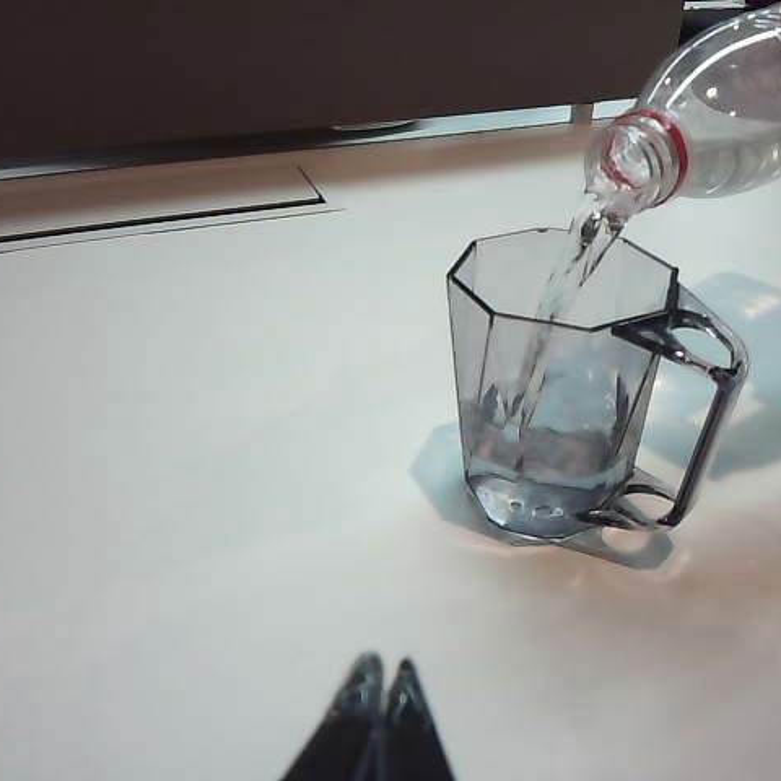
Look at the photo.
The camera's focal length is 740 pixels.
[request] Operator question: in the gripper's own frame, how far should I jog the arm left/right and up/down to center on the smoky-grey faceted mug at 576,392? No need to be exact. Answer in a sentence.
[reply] Shift 5 cm right and 4 cm down.
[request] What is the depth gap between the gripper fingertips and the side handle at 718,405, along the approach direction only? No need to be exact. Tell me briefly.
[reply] Around 14 cm forward.
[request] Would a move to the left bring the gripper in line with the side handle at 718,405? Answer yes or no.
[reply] No.
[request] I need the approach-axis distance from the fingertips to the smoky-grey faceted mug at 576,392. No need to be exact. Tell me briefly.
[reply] Roughly 16 cm.
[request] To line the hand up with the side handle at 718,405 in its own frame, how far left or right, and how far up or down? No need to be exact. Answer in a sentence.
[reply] You'd move 9 cm right and 4 cm down.
